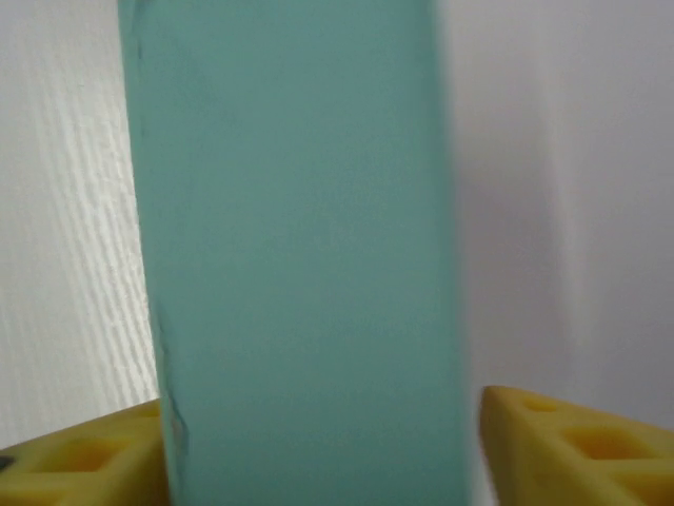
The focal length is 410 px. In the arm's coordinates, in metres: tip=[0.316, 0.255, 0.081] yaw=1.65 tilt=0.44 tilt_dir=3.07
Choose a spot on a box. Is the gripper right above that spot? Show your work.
Box: at (296, 242)
Where the gripper would land: (343, 408)
Gap right in the picture ≈ -0.008 m
Gap up in the picture ≈ 0.037 m
Picture right, in the arm's axes = (cos(yaw), sin(yaw)) = (cos(1.65), sin(1.65)) = (-0.079, 0.997)
Picture up, in the arm's axes = (-sin(yaw), cos(yaw)) = (-0.997, -0.079)
Move = gap right * picture right + gap up * picture up = -0.008 * (-0.079, 0.997) + 0.037 * (-0.997, -0.079) = (-0.036, -0.011) m
Target = tip + move = (0.316, 0.255) + (-0.036, -0.011) = (0.280, 0.244) m
Distance to move = sqrt((-0.036)^2 + (-0.011)^2) = 0.038 m
Lined up (within 0.02 m)? 0.038 >= 0.02, so no
